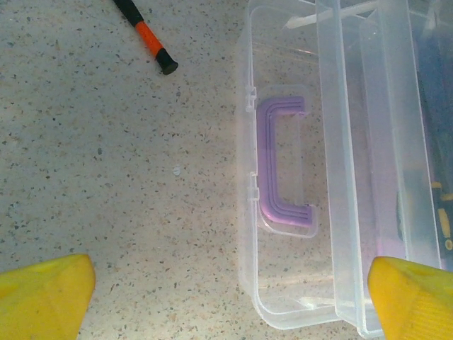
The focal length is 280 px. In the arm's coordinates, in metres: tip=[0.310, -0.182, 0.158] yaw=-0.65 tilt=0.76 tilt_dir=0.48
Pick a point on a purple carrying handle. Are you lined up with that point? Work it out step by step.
Purple carrying handle: at (276, 209)
Where the gripper would land if lowered straight down: (163, 244)
Gap right in the picture ≈ 0.103 m
Gap up in the picture ≈ 0.031 m
Picture right, in the arm's axes = (cos(yaw), sin(yaw)) = (cos(-0.65), sin(-0.65)) = (0.796, -0.605)
Picture up, in the arm's axes = (-sin(yaw), cos(yaw)) = (0.605, 0.796)
Move = gap right × picture right + gap up × picture up = 0.103 × (0.796, -0.605) + 0.031 × (0.605, 0.796) = (0.101, -0.038) m
Goal = tip + move = (0.310, -0.182) + (0.101, -0.038) = (0.411, -0.220) m
Distance to move = √(0.101² + (-0.038)²) = 0.108 m
Lined up (within 0.02 m)? 0.108 ≥ 0.02, so no
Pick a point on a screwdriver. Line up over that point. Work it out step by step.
Screwdriver: at (158, 49)
Where the gripper would land if lowered straight down: (163, 244)
Gap right in the picture ≈ -0.015 m
Gap up in the picture ≈ 0.166 m
Picture right, in the arm's axes = (cos(yaw), sin(yaw)) = (cos(-0.65), sin(-0.65)) = (0.796, -0.605)
Picture up, in the arm's axes = (-sin(yaw), cos(yaw)) = (0.605, 0.796)
Move = gap right × picture right + gap up × picture up = -0.015 × (0.796, -0.605) + 0.166 × (0.605, 0.796) = (0.088, 0.141) m
Goal = tip + move = (0.310, -0.182) + (0.088, 0.141) = (0.398, -0.041) m
Distance to move = √(0.088² + 0.141²) = 0.166 m
Lined up to begin with (within 0.02 m)? 0.166 ≥ 0.02, so no
